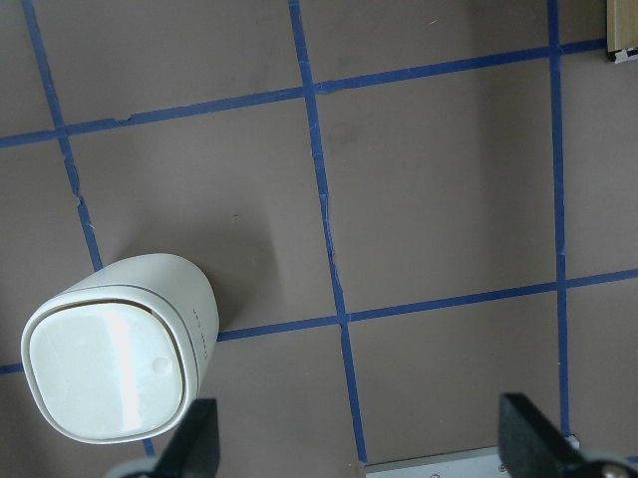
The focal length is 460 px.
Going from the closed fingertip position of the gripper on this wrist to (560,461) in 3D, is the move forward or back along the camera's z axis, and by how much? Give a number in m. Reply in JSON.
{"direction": "back", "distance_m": 0.050}

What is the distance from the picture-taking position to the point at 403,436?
0.537m

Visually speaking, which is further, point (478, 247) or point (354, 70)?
point (478, 247)

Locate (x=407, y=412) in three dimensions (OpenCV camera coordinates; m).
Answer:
(0.094, 0.204, 0.529)

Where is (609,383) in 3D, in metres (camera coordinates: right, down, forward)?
(0.326, 0.170, 0.525)

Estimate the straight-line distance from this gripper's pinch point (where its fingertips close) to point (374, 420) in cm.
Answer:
40.4

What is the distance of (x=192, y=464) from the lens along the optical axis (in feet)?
0.381

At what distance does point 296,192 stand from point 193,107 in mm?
128

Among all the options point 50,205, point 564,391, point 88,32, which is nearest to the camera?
point 88,32

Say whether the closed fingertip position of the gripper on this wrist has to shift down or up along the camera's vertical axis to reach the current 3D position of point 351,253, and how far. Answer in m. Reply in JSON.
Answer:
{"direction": "up", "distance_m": 0.042}

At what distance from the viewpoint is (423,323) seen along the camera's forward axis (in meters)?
0.502

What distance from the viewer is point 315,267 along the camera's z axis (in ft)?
1.589

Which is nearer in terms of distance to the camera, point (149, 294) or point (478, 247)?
point (149, 294)

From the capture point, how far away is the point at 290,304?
1.619 feet

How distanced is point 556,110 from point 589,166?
6.8cm

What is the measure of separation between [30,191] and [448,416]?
509 millimetres

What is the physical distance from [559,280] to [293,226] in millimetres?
290

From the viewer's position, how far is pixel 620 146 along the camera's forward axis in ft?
1.506

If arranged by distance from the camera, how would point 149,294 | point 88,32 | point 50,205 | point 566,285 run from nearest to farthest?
point 149,294
point 88,32
point 50,205
point 566,285

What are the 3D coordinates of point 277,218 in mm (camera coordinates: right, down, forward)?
(-48, -18, 471)

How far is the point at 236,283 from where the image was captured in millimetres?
486

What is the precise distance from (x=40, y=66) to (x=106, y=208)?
14.3 cm

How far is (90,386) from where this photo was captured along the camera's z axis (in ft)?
1.182

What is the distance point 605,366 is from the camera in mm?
520

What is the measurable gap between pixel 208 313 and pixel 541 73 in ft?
1.287

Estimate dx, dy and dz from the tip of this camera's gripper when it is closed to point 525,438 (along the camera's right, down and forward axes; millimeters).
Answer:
(44, -4, -34)

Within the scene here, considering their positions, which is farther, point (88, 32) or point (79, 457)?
point (79, 457)
